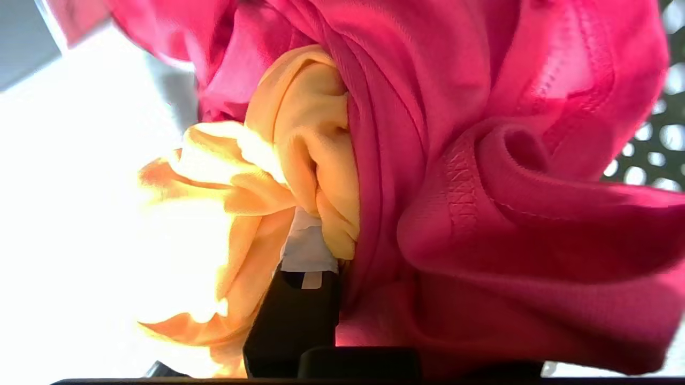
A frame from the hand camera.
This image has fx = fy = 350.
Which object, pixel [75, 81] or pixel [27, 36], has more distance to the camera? Pixel [75, 81] is deeper.
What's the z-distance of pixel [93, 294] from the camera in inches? It's about 25.8 inches away.
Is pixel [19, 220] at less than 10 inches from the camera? No.
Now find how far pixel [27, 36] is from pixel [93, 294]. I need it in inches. Close to 18.4 inches.
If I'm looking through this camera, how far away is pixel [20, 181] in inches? It's about 22.9 inches away.
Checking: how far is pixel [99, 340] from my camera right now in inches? 27.4 inches.
